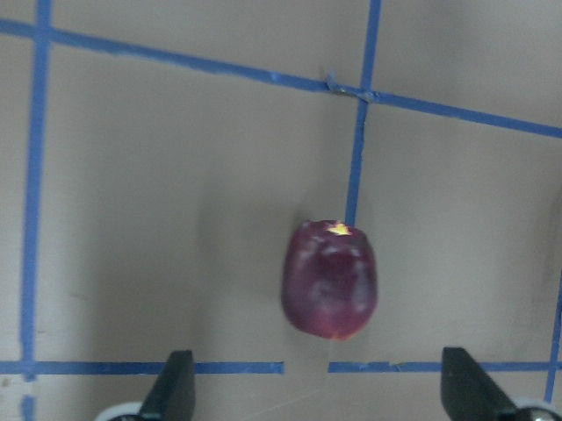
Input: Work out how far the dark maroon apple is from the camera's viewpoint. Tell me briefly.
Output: 0.297 metres.
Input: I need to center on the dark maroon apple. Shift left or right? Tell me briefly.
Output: Hmm, right.
